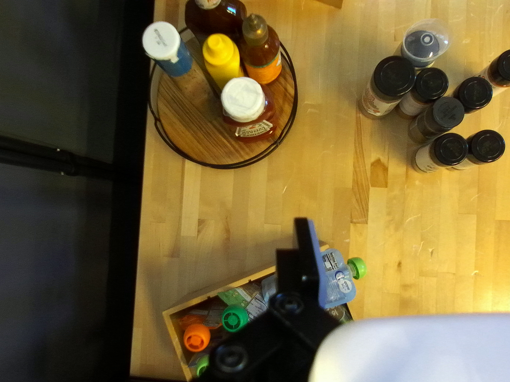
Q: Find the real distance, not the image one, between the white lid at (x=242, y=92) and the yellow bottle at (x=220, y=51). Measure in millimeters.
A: Roughly 62 millimeters in a straight line.
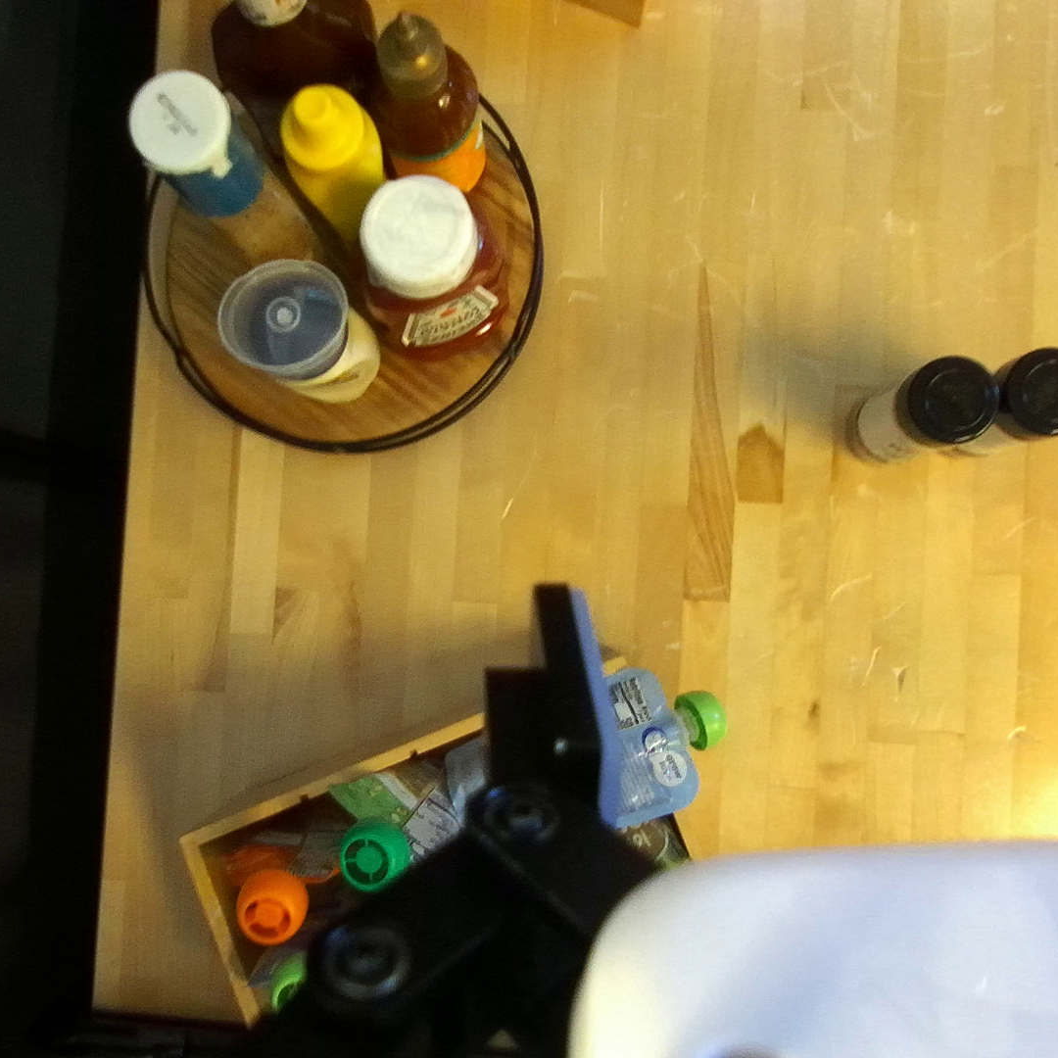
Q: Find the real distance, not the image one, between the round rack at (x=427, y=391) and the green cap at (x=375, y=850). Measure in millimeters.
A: Roughly 276 millimeters in a straight line.
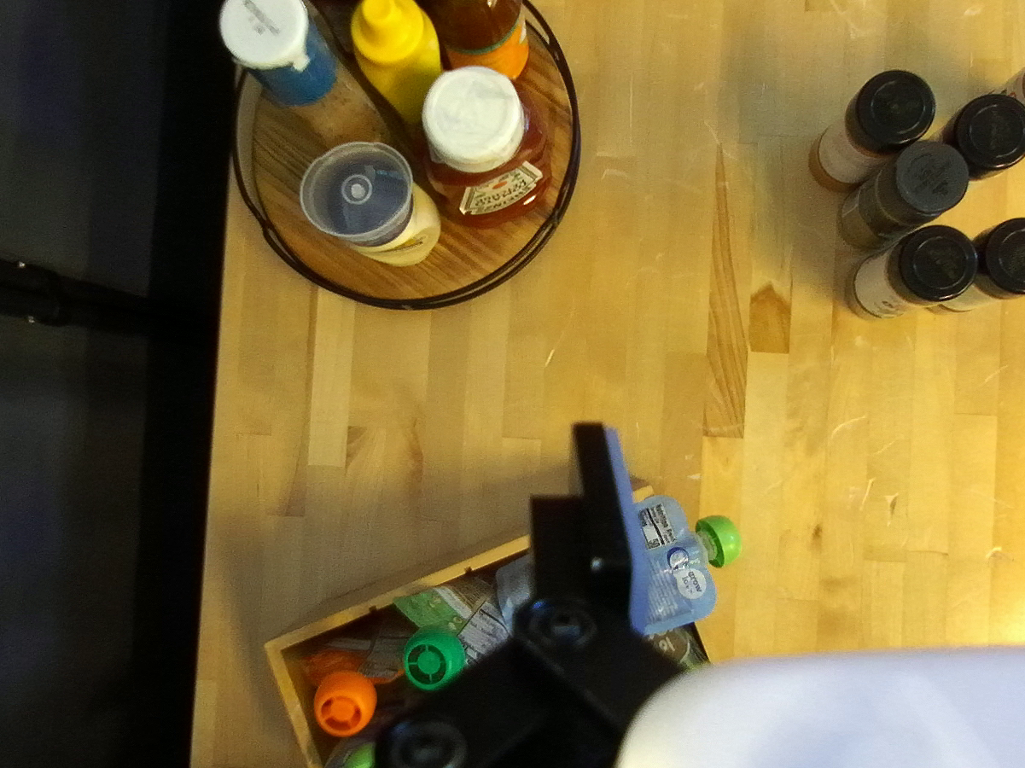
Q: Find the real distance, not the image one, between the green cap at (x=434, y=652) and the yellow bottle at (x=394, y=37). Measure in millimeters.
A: Roughly 333 millimeters in a straight line.
